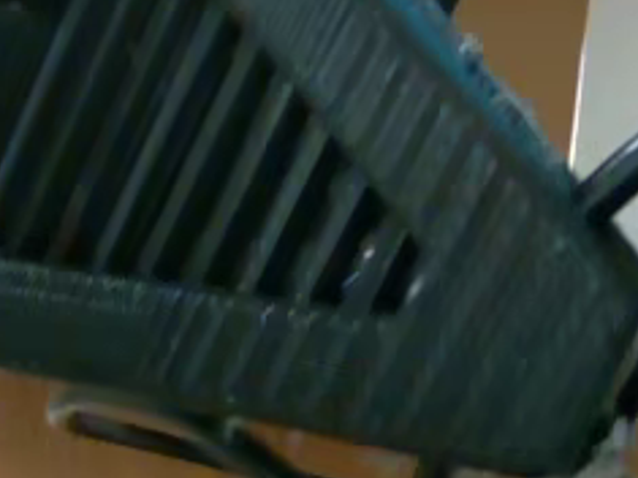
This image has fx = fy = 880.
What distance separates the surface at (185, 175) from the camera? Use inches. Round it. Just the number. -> 3
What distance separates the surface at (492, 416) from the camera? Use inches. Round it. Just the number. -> 3
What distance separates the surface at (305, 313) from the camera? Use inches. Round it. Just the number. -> 3
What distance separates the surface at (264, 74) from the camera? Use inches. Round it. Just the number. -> 3
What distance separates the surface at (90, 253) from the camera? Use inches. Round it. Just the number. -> 3
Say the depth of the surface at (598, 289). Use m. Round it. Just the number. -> 0.06
